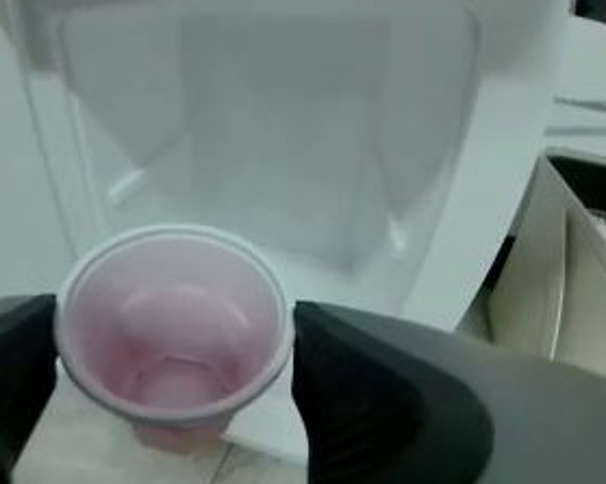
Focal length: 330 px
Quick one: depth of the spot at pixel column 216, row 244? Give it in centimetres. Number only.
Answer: 9.5
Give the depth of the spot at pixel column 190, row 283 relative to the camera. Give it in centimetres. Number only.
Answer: 9.9
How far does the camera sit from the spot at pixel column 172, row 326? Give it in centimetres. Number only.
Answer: 10.1
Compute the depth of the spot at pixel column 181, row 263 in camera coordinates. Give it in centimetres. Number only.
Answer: 9.6
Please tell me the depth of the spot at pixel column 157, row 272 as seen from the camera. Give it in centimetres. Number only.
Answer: 9.4
